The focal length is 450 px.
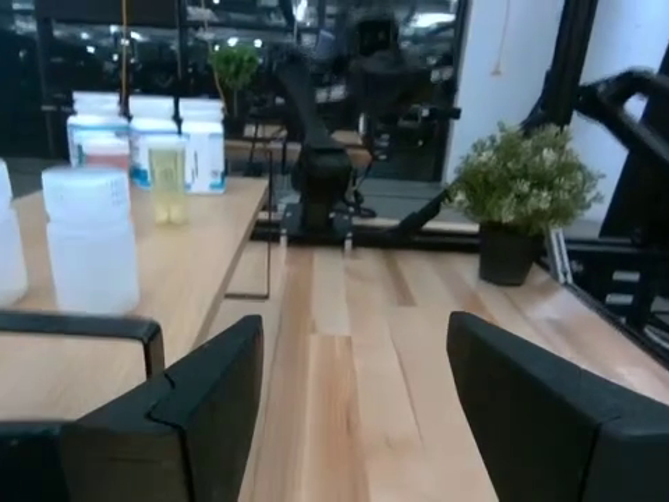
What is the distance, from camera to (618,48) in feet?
9.71

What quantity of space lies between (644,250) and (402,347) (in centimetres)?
58.1

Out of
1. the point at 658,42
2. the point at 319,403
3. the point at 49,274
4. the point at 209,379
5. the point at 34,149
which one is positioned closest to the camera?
the point at 209,379

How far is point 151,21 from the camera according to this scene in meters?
3.37

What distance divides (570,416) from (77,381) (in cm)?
14.9

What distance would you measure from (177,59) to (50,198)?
3.78m

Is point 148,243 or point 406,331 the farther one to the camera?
point 406,331

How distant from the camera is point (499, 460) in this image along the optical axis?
3.29 inches

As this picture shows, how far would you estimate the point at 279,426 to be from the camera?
0.34m

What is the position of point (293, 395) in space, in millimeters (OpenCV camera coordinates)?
(-36, 124, 384)

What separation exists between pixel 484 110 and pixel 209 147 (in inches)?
147.28

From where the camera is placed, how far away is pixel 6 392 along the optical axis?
0.14 metres

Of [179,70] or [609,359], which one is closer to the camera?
[609,359]

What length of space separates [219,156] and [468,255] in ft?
1.64

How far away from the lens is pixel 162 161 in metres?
0.30

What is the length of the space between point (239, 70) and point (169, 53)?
1873 millimetres

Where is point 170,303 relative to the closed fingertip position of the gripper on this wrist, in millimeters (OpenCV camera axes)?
(-81, 4, 96)

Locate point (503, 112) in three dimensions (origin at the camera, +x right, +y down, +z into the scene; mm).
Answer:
(1377, -1132, 3752)

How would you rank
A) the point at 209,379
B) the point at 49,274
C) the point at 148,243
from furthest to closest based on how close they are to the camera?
the point at 148,243, the point at 49,274, the point at 209,379

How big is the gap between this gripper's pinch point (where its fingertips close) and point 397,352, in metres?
0.37

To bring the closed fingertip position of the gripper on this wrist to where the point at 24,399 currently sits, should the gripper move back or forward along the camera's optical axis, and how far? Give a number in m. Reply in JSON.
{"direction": "forward", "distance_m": 0.028}

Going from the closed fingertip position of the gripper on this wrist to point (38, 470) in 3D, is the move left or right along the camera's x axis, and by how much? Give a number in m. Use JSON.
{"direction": "left", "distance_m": 0.029}

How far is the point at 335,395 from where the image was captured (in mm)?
389

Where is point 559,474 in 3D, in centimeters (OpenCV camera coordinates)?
(3.3, 3.3, 6.6)

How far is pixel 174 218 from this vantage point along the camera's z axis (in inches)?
12.65

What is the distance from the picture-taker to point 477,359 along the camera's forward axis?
0.09 meters

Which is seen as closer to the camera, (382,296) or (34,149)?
(382,296)
